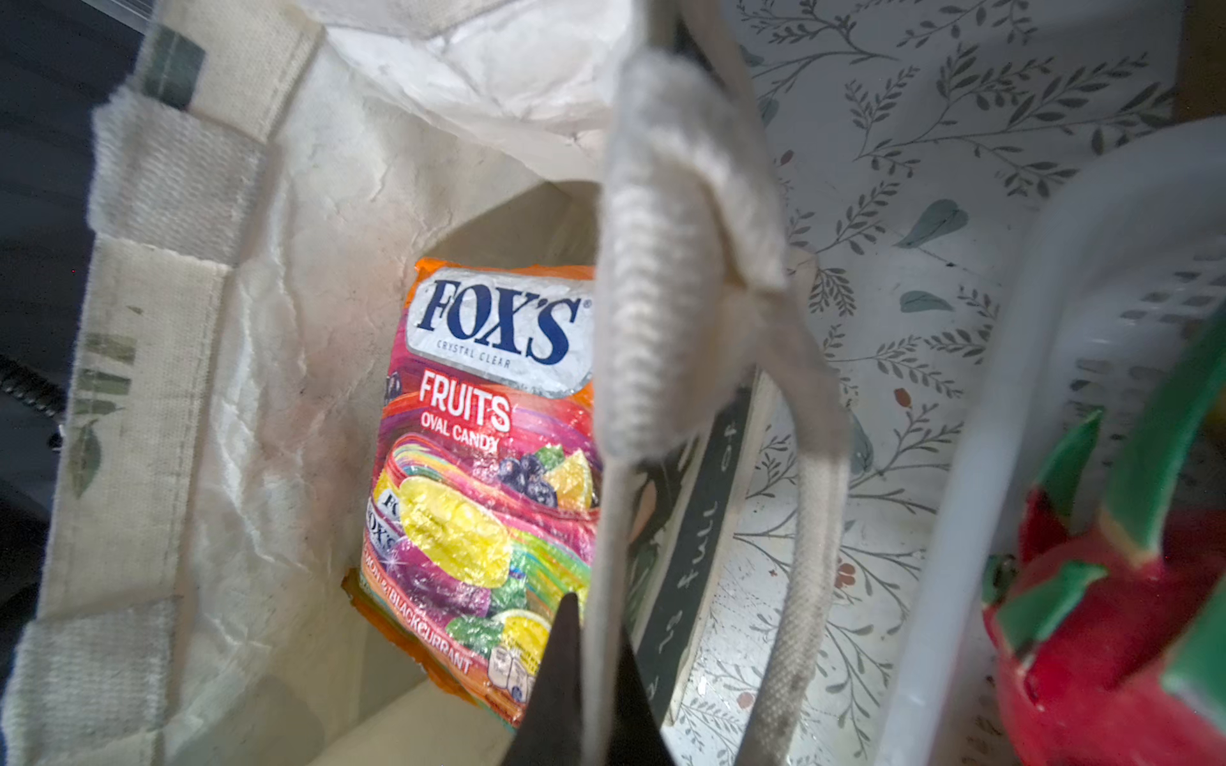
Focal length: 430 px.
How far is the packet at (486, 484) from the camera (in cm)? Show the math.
True size: about 14.5 cm
Endpoints: (451, 690), (524, 268)
Size in pixels = sqrt((524 - 451)^2 + (690 - 268)^2) = 428 px
Distance = focal length * true size / size in pixels = 430 * 14.5 / 428 = 14.6 cm
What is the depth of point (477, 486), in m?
0.14
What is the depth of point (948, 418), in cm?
22.0
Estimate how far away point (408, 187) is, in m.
0.17
